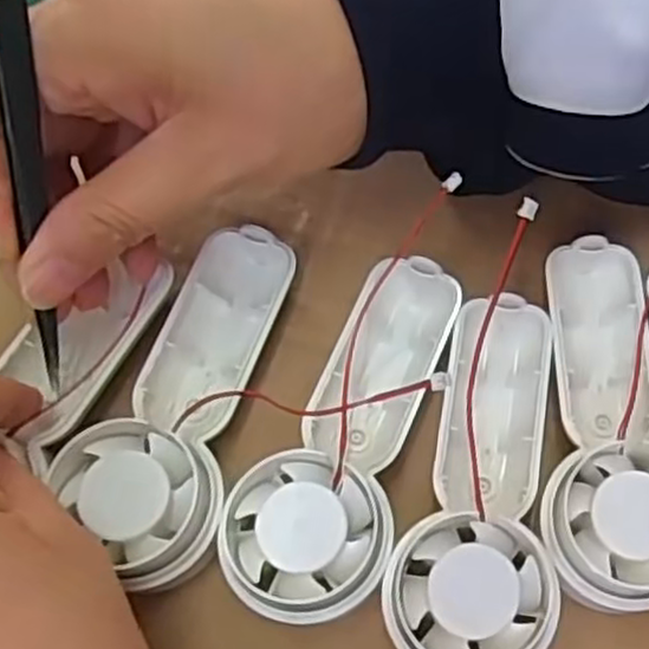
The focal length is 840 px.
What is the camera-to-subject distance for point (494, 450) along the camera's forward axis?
24.9 cm

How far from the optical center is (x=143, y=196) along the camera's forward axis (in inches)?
8.73

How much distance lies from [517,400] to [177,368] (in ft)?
0.347

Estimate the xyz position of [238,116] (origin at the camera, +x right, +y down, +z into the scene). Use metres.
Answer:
(-0.020, -0.050, 0.213)

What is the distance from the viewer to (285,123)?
8.52 inches

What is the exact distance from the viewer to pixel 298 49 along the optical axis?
210mm

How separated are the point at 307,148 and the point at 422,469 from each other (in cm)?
9.4

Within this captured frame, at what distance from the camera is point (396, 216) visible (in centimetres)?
28.6

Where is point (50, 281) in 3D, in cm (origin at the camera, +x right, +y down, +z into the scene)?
(-6.9, -1.0, 23.0)

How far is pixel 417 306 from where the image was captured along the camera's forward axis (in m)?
0.270

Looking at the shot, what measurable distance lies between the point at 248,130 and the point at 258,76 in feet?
0.044

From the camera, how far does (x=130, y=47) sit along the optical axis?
0.203 m

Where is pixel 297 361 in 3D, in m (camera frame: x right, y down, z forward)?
(-0.008, 0.012, 0.272)

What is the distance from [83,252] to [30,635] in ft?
0.318

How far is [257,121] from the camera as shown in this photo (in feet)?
0.704

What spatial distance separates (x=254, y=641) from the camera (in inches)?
9.32
